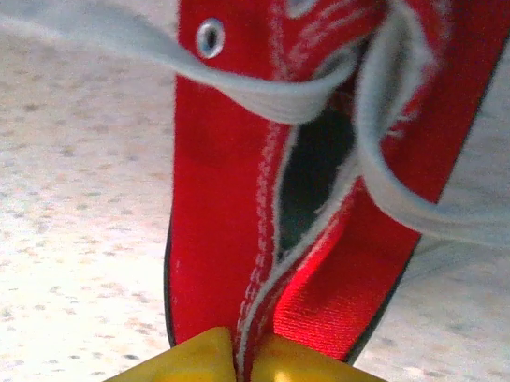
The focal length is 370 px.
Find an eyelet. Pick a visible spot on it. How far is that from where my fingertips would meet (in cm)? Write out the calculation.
Where the fingertips would meet: pixel (244, 350), depth: about 9.3 cm
Eyelet: pixel (211, 37), depth: about 11.1 cm
Forward = object depth - fingertip depth = 11.1 - 9.3 = 1.8 cm
Right of the fingertips: about -1.0 cm
Down from the fingertips: about -8.9 cm
Distance = sqrt(forward^2 + right^2 + down^2) = sqrt(1.8^2 + (-1.0)^2 + (-8.9)^2) = 9.1 cm
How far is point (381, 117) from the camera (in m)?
0.101
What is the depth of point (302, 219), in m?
0.105
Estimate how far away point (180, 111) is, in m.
0.121
